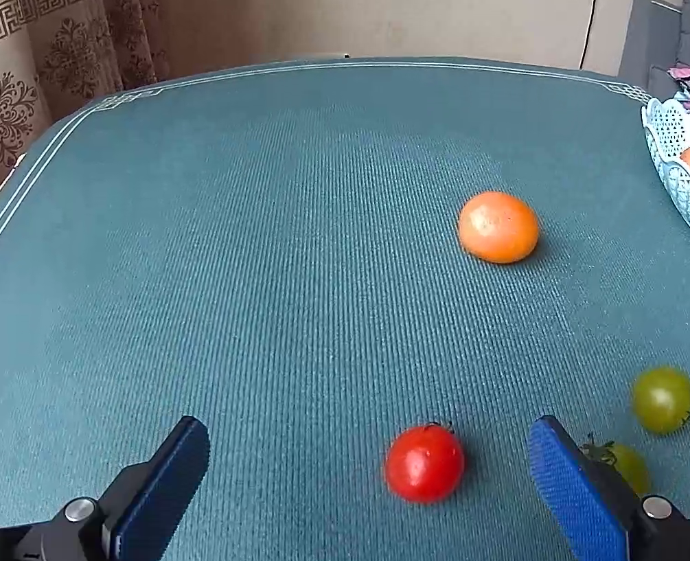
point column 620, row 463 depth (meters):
0.109
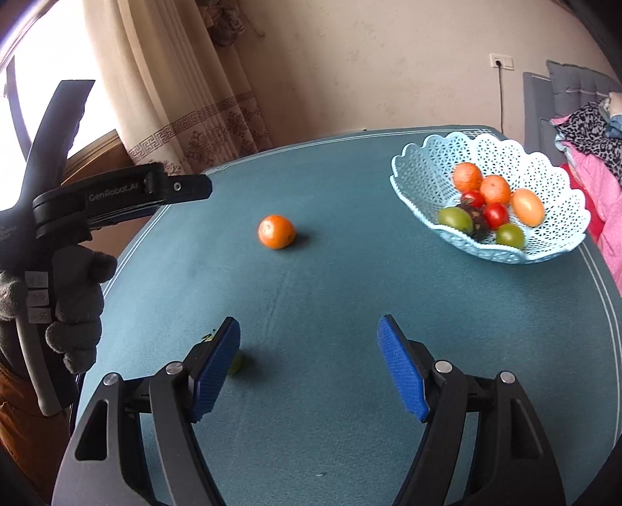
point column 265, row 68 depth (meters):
1.055
